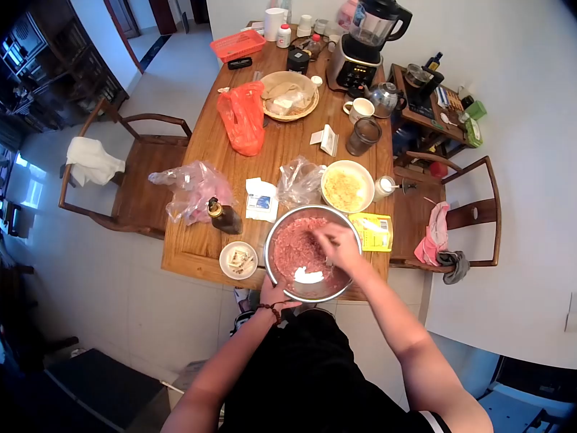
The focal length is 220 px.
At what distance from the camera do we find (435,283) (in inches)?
51.53

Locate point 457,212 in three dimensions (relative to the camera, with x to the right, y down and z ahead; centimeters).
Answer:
(95.8, -1.4, 99.1)

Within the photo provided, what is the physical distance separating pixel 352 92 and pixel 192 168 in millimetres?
671

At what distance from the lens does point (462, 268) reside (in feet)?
2.662

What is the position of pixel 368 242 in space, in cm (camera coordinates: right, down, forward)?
(26.9, 8.9, 71.0)

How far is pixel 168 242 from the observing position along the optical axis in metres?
0.671

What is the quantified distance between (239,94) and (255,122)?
0.120 meters

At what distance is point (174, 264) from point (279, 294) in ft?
1.296

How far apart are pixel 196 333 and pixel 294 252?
4.010 ft

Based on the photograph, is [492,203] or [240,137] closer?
[240,137]

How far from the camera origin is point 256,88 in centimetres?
65.8

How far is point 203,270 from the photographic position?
26.66 inches

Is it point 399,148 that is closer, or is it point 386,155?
point 386,155

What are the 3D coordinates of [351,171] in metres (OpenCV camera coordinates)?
(0.215, -0.153, 0.730)

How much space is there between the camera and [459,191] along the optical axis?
3.874ft

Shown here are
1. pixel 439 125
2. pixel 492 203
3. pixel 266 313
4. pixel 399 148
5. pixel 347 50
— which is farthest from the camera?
pixel 399 148

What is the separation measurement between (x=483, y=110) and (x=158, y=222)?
207.9cm

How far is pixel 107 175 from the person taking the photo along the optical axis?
786mm

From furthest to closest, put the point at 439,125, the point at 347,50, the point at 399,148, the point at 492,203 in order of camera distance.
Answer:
the point at 399,148
the point at 439,125
the point at 492,203
the point at 347,50

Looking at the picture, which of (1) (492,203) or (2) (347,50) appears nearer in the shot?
(2) (347,50)

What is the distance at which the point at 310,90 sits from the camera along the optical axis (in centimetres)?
75.3

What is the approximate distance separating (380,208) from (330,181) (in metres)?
0.218

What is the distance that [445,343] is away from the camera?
1.020 meters
